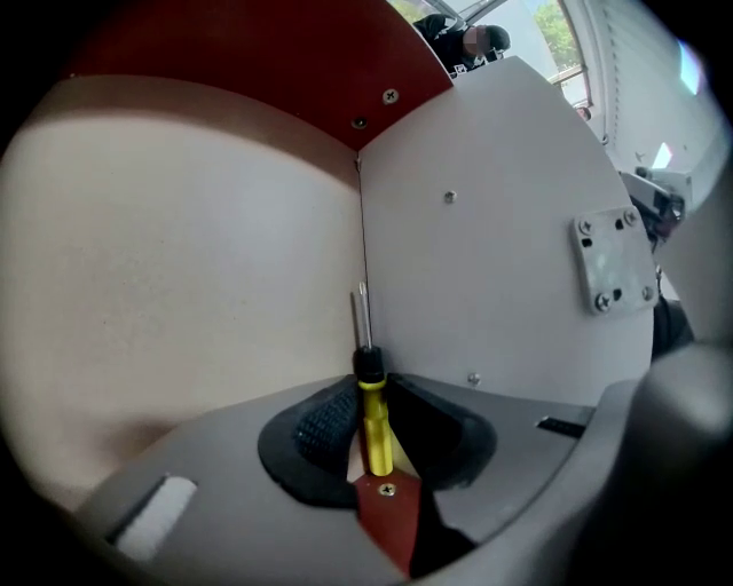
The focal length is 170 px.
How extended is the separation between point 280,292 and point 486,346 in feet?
0.325

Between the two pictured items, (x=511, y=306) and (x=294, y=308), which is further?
(x=294, y=308)

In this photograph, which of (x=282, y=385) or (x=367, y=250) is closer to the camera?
(x=282, y=385)

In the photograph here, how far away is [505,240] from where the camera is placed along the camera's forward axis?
63 mm

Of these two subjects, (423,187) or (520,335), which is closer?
(520,335)

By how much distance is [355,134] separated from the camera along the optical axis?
11.3 cm

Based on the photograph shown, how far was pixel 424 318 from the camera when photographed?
8.9cm

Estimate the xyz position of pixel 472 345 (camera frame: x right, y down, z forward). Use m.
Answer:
(0.047, 0.025, 0.071)

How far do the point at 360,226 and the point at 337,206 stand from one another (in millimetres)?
22

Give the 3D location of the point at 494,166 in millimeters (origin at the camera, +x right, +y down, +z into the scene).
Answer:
(61, -62, 64)

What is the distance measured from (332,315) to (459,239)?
0.259 ft

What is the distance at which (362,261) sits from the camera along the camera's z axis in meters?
0.119

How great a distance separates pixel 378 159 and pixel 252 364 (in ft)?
0.508

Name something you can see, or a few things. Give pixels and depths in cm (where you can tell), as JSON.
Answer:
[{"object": "drawer", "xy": [173, 263]}, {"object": "screwdriver", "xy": [375, 433], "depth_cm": 9.8}]

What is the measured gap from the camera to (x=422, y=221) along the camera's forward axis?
0.301 ft

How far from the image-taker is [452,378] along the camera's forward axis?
8.6 cm

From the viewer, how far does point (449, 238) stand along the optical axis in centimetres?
8.1

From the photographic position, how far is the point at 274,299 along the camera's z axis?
0.249 feet
